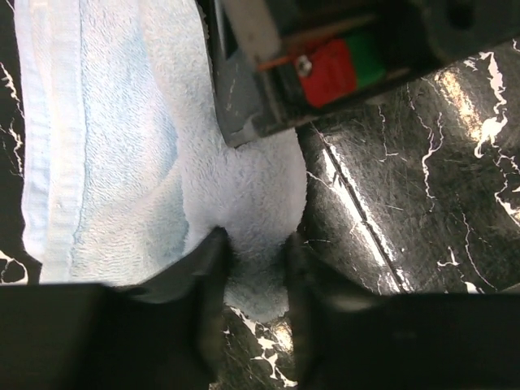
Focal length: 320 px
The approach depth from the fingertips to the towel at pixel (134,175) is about 3.3 cm.
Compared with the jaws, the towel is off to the left.
